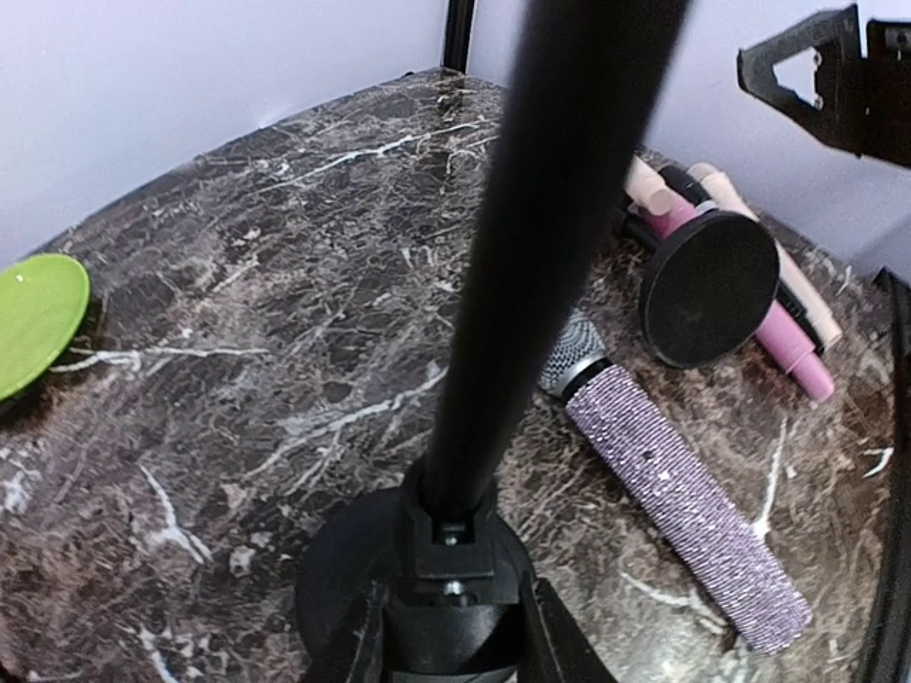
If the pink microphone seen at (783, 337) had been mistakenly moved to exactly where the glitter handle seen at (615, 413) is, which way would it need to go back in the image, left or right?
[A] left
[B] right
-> [B]
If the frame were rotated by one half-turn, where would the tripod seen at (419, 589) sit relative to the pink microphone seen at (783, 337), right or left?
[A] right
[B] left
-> [A]
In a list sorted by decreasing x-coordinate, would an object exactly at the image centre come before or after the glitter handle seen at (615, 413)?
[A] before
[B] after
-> [B]
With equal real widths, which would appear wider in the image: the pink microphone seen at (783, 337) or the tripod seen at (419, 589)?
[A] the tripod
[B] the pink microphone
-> [A]
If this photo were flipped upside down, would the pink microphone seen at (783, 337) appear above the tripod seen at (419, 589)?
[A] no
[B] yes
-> [A]
